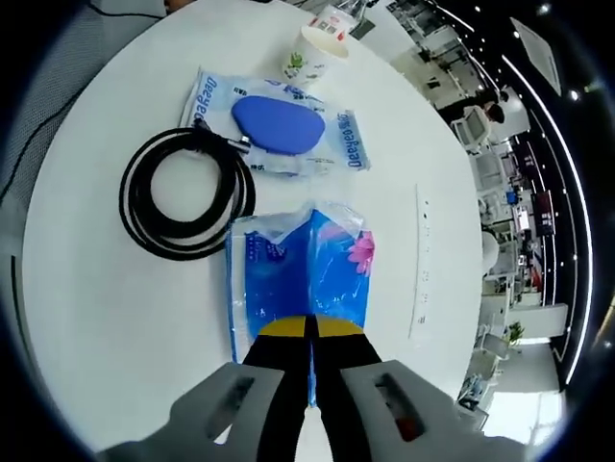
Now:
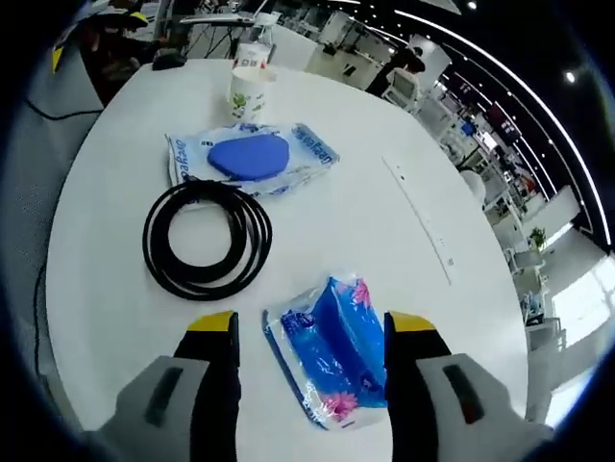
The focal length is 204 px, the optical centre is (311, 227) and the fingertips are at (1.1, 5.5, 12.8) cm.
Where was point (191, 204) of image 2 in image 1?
[190, 151]
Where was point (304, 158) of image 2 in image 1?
[333, 150]
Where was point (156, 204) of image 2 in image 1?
[154, 138]
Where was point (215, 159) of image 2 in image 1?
[239, 111]
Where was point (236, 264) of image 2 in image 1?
[205, 230]
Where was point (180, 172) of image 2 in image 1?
[194, 113]
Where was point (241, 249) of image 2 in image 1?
[216, 217]
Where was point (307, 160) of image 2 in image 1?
[336, 154]
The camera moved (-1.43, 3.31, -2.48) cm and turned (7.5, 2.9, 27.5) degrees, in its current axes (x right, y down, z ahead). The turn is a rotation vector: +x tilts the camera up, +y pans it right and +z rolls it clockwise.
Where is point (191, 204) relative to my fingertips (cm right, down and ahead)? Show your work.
Match in image 1: (190, 151)
Lens distortion: significant, but it mostly cancels in the depth
Without the rotation = (190, 151) rotated by (-7.5, -2.9, -27.5) degrees = (163, 244)
Shift in y = 244 - 204 = 40 px
Pixels from centre = 244 - 227 = 17 px
Depth = (focal length · move down - pixels from centre · move ahead) / shift = (204 · 3.31 - 17 · (-2.48)) / 40 = (675.24 - (-42.16)) / 40 = 717.4 / 40 = 17.9 cm
Right of the camera ≈ -12.1 cm
Down from the camera ≈ -2.3 cm
From the fingertips = (right, down, depth) - fingertips = (-12.1, -2.3, 17.9) - (1.1, 5.5, 12.8) = (-13.2, -7.8, 5.1) cm
Would closing now pinch that exact spot? no
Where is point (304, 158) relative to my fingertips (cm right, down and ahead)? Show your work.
Match in image 1: (333, 150)
Lens distortion: small
Without the rotation = (333, 150) rotated by (-7.5, -2.9, -27.5) degrees = (292, 179)
Shift in y = 179 - 158 = 21 px
Pixels from centre = 179 - 227 = -48 px
Depth = (focal length · move down - pixels from centre · move ahead) / shift = (204 · 3.31 - (-48) · (-2.48)) / 21 = (675.24 - 119.04) / 21 = 556.2 / 21 = 26.5 cm
Right of the camera ≈ -1.0 cm
Down from the camera ≈ -9.4 cm
From the fingertips = (right, down, depth) - fingertips = (-1.0, -9.4, 26.5) - (1.1, 5.5, 12.8) = (-2.1, -14.9, 13.7) cm
Would closing now pinch that exact spot? no
